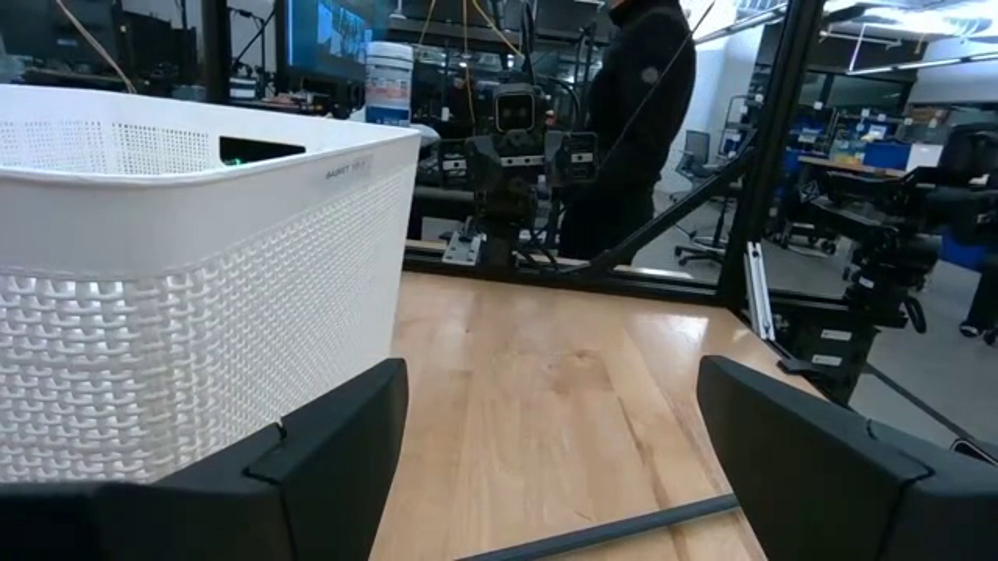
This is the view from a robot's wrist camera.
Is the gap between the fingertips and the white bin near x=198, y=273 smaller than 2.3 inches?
Nope.
